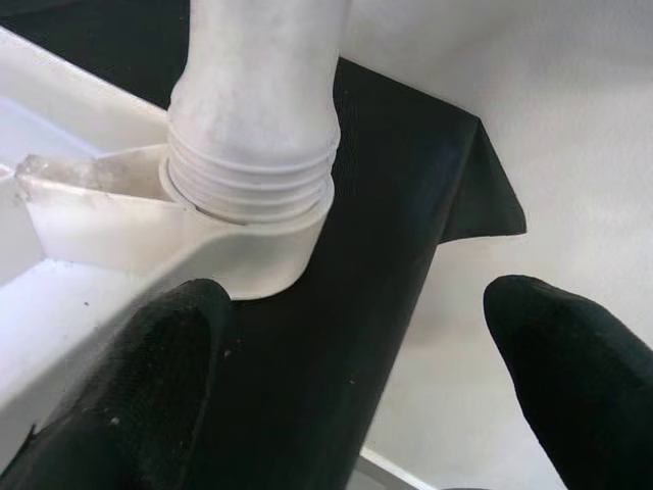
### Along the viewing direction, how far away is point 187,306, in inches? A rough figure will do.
3 inches

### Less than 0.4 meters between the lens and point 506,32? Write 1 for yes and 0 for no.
1

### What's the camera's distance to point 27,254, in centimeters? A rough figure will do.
16 centimeters

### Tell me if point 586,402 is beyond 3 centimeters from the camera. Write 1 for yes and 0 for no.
1

